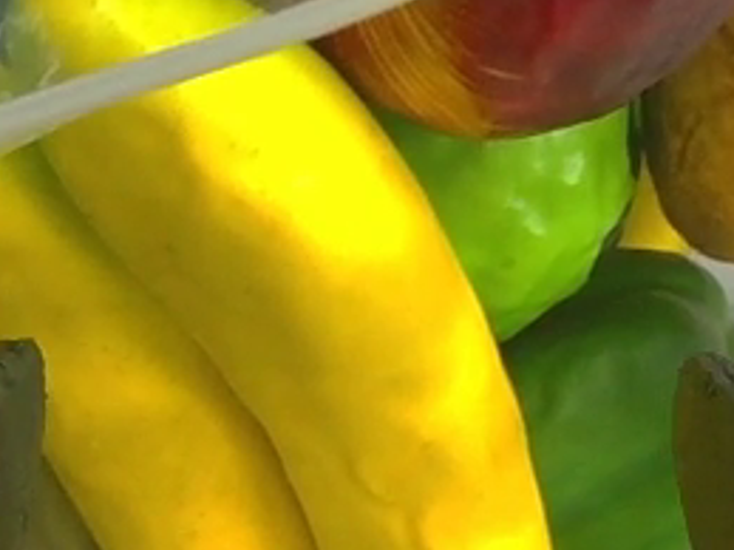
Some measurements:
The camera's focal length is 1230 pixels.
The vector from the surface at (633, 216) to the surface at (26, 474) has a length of 11.2cm.
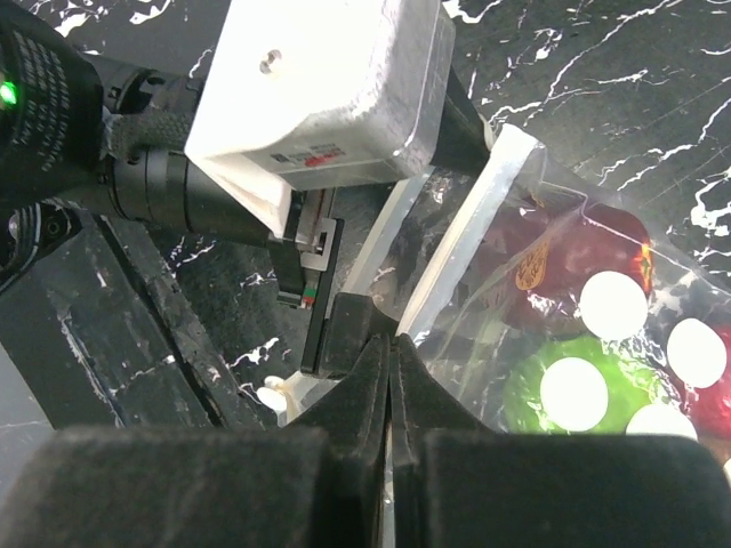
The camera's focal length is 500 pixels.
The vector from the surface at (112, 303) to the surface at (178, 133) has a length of 25.0cm.
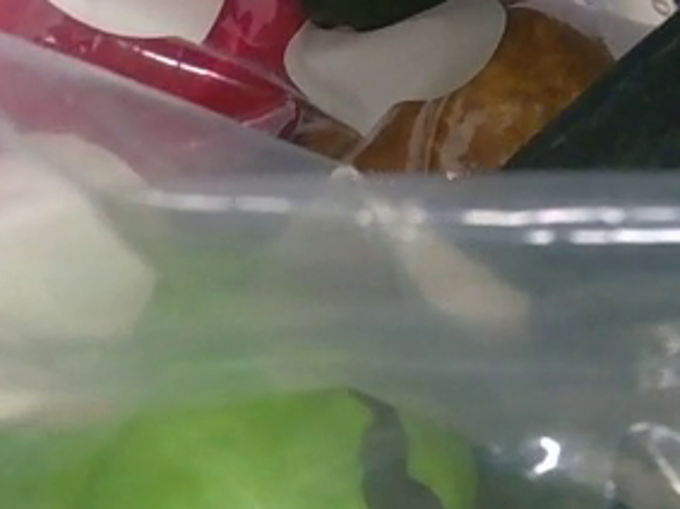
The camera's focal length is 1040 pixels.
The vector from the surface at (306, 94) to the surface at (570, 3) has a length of 4.0cm.
